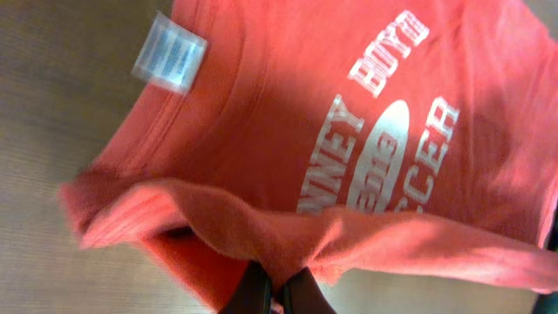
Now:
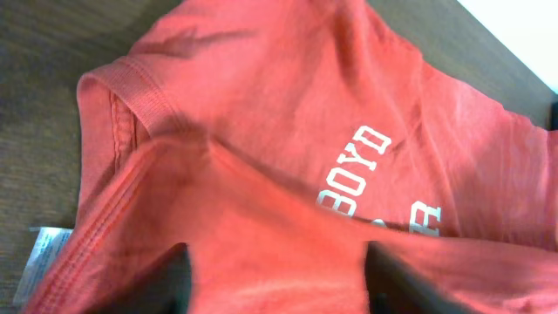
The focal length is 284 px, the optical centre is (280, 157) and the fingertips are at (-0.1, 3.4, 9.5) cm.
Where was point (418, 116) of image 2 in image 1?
[460, 16]
